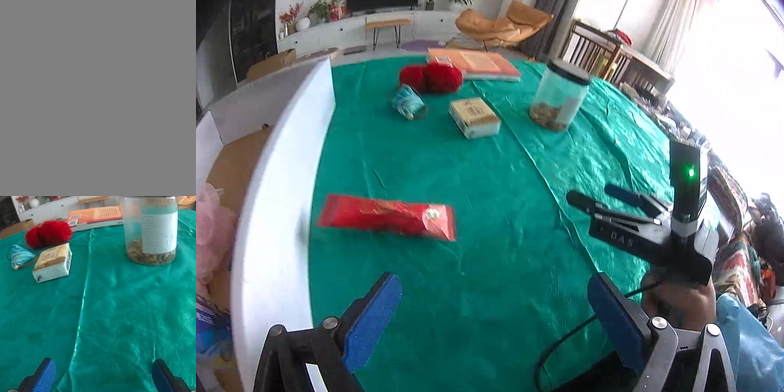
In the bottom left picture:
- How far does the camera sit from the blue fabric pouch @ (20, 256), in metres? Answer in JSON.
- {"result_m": 0.307}
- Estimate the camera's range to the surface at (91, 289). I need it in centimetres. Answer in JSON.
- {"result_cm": 21.1}
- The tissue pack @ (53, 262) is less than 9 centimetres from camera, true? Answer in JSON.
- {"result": false}
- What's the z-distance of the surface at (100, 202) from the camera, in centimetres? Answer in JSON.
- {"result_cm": 243.9}
